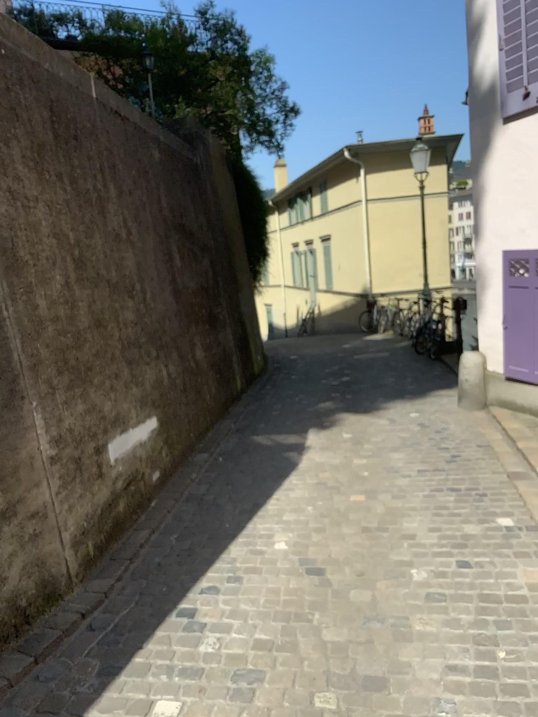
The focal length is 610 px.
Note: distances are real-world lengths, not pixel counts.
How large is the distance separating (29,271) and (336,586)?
2.06 m

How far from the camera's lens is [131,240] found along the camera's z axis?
4585mm

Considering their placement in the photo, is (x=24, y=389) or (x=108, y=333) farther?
(x=108, y=333)

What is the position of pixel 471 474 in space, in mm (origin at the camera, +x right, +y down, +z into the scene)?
(1395, 795, 4180)

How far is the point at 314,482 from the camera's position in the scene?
14.0ft

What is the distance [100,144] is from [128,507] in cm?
251

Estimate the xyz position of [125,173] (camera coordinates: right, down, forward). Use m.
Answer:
(-1.13, -1.46, 4.78)

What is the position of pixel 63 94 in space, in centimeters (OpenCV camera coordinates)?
(-127, -163, 375)

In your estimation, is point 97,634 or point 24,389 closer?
point 97,634

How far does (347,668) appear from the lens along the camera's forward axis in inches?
86.5

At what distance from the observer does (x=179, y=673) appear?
7.29 ft

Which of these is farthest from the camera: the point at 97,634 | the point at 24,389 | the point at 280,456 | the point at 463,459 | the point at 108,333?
the point at 280,456

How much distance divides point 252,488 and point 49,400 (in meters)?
1.79

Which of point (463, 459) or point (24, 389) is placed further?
point (463, 459)

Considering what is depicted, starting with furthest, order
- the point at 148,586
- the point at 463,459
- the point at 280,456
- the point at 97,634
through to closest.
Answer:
1. the point at 280,456
2. the point at 463,459
3. the point at 148,586
4. the point at 97,634

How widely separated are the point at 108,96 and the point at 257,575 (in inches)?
147

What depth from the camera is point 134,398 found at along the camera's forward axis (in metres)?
4.11

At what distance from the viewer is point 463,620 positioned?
8.01 feet

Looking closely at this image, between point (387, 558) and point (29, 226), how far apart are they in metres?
2.41

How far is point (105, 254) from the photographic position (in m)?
3.96

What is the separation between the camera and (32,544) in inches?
103

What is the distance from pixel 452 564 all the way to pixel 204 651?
50.0 inches

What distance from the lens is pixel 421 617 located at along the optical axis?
2.48 meters
